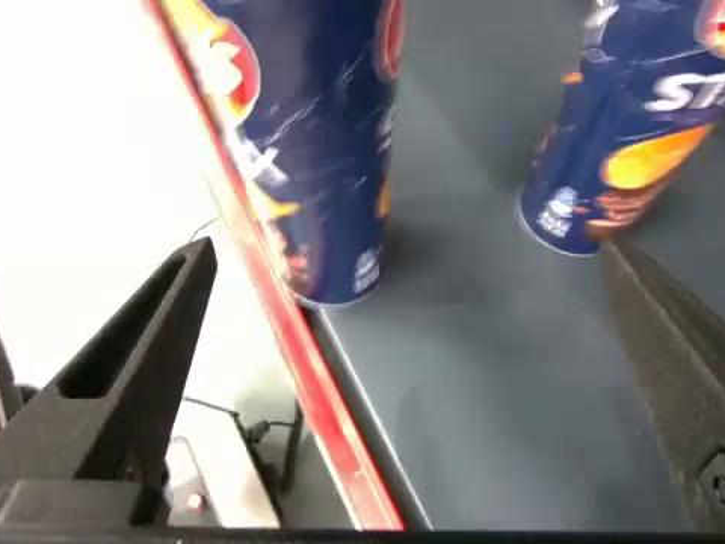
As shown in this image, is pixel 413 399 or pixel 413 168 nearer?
pixel 413 399

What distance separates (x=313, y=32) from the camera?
0.12 m

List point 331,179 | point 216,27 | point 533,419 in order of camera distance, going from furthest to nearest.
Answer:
point 533,419 > point 331,179 > point 216,27

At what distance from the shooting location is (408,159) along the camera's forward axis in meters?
0.30

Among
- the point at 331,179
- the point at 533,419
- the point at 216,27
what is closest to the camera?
the point at 216,27

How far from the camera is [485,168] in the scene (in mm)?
299

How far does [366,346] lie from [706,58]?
6.87 inches

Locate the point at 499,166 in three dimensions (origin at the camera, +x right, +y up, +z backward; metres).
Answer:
(0.082, 0.063, -0.298)

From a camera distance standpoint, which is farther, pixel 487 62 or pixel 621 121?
pixel 487 62

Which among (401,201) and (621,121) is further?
(401,201)

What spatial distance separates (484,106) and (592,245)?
0.12 meters

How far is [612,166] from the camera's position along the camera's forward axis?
0.657ft

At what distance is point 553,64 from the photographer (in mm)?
337

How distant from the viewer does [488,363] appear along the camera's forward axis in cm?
24.0

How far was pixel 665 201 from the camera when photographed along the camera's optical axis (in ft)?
0.92

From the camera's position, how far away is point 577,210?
235 mm

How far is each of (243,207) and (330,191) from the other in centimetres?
13.3

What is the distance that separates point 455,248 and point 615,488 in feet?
0.44

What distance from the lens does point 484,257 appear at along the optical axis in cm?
26.9

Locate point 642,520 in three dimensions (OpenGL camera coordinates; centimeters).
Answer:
(11.7, -10.4, -20.6)

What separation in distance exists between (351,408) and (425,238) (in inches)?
3.99

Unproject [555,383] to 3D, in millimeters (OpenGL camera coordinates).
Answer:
(91, -53, -234)

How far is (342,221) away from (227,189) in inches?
5.32
